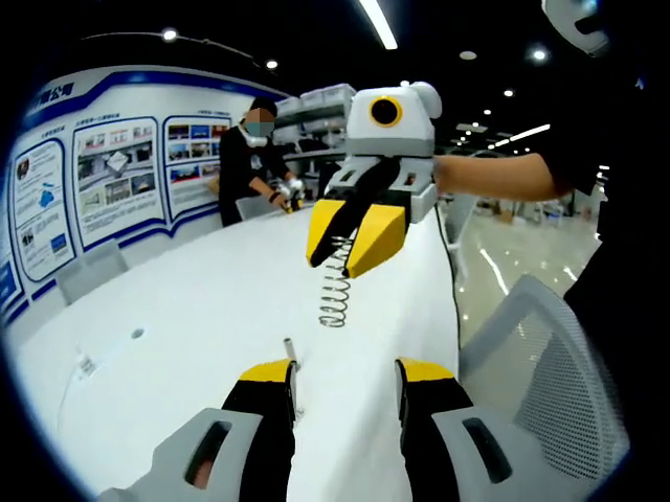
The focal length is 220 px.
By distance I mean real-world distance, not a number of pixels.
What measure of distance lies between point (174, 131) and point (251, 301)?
2261 millimetres

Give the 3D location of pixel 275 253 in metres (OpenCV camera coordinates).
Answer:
(-0.224, -0.009, 0.737)

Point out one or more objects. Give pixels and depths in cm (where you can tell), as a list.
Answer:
- spring (335, 294)
- pin (288, 344): 27.0 cm

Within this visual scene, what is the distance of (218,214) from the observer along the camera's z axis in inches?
90.42

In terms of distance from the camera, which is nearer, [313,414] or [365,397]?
[313,414]

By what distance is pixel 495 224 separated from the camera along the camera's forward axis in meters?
3.713

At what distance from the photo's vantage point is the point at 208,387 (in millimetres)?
240

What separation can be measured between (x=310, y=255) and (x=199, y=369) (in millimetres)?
317

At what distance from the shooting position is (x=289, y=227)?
3.542ft

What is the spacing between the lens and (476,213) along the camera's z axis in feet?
14.204

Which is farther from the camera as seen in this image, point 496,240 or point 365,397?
point 496,240

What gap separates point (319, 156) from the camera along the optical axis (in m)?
2.270

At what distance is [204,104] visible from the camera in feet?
5.586

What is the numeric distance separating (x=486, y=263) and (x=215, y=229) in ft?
10.618

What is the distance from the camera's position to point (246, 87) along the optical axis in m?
2.146

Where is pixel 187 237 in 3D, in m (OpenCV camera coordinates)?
(-1.636, -0.196, 1.955)

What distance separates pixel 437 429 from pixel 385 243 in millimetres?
92

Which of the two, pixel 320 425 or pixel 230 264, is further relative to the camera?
pixel 230 264
